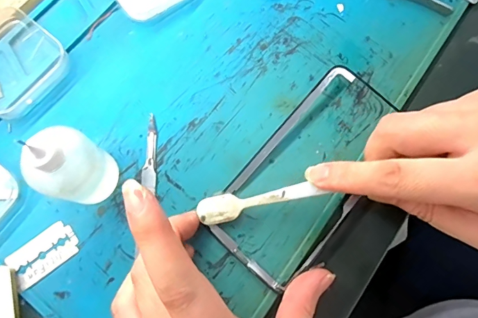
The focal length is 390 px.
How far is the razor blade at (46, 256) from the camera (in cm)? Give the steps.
Edge pixels: (16, 273), (74, 232)
Real size: about 4.3 cm
Apparent size = sqrt((74 - 16)^2 + (273 - 232)^2) = 71 px
Distance = focal length * real size / apparent size = 390 * 4.3 / 71 = 23.6 cm
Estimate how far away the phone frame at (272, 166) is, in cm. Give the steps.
Edge pixels: (381, 94), (234, 257)
Real size: about 14.1 cm
Apparent size = sqrt((381 - 234)^2 + (257 - 94)^2) = 219 px
Distance = focal length * real size / apparent size = 390 * 14.1 / 219 = 25.1 cm
